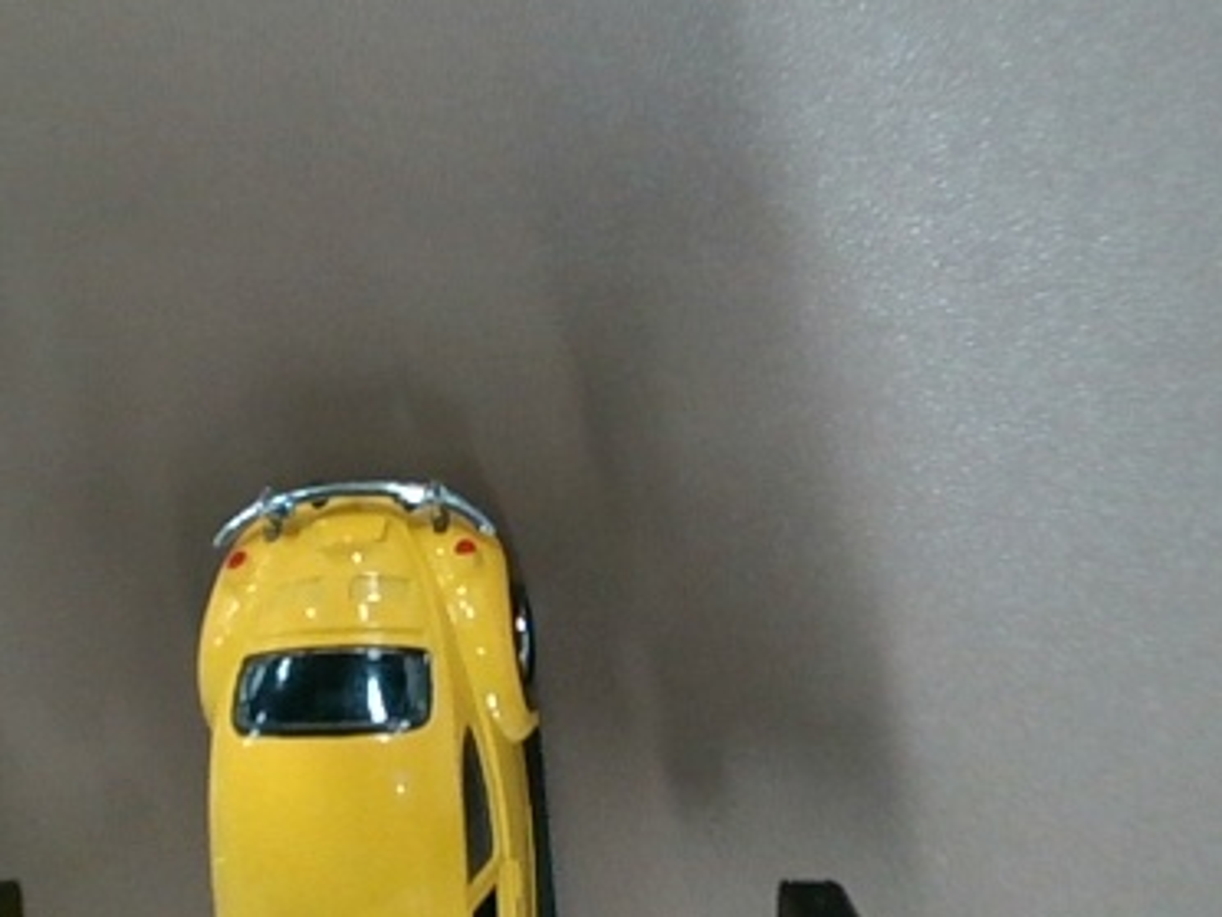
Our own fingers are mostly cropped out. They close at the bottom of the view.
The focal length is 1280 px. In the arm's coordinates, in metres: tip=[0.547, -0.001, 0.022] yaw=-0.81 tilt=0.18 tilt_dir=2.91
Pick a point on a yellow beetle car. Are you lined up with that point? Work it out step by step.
Yellow beetle car: pixel (382, 869)
Going straight down, the gripper lands at: (403, 906)
Gap right in the image ≈ -0.002 m
Gap up in the image ≈ 0.006 m
Image right, in the arm's axes = (cos(yaw), sin(yaw)) = (cos(-0.81), sin(-0.81)) = (0.689, -0.724)
Image up, in the arm's axes = (-sin(yaw), cos(yaw)) = (0.724, 0.689)
Move = gap right · image right + gap up · image up = -0.002 · (0.689, -0.724) + 0.006 · (0.724, 0.689) = (0.003, 0.006) m
New position = tip + move = (0.547, -0.001) + (0.003, 0.006) = (0.550, 0.005) m
Distance to move = √(0.003² + 0.006²) = 0.007 m
Lined up (within 0.02 m)? 0.007 < 0.02, so yes
